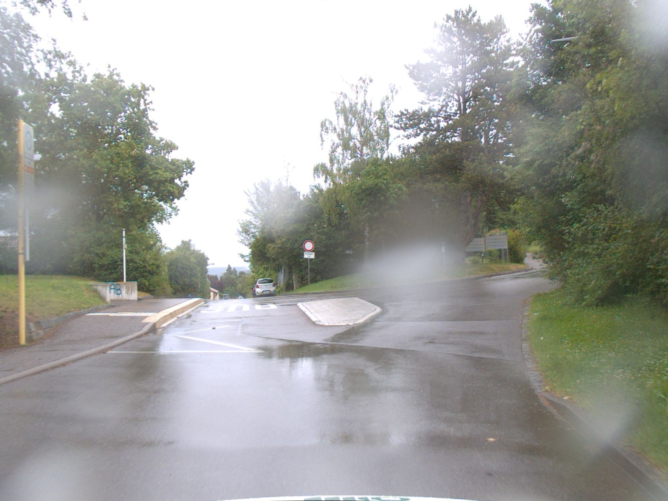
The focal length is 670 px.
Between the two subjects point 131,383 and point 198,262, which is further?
point 198,262

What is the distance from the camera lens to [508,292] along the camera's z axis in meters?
20.7

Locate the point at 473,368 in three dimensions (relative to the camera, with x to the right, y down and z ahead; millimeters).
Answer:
(1764, 1423, 8585)

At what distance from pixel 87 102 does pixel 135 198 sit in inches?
189

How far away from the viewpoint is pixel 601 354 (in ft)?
27.4

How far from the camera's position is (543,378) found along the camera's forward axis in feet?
26.1

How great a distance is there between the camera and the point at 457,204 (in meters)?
39.1

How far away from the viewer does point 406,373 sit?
832 centimetres

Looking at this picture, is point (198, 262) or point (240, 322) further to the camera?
point (198, 262)

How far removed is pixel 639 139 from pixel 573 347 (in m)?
2.78

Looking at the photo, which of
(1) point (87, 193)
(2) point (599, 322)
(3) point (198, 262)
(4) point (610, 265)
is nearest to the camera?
(2) point (599, 322)

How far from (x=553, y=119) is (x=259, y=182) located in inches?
1919

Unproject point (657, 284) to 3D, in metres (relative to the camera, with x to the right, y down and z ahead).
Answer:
(5.02, 0.51, 10.56)

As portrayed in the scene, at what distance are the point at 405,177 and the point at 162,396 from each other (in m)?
31.4

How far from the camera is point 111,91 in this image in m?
28.1

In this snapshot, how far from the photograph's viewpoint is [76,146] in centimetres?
2747

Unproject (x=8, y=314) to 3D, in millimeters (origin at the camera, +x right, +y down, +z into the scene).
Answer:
(-5806, 1090, 11918)

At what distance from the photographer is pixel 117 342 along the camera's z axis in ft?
36.3

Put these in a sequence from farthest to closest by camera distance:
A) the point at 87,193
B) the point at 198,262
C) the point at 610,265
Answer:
the point at 198,262
the point at 87,193
the point at 610,265

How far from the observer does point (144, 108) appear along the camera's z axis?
3015cm

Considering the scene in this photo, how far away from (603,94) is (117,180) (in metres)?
25.6

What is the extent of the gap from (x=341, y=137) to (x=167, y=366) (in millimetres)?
31112

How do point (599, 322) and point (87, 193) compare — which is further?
point (87, 193)
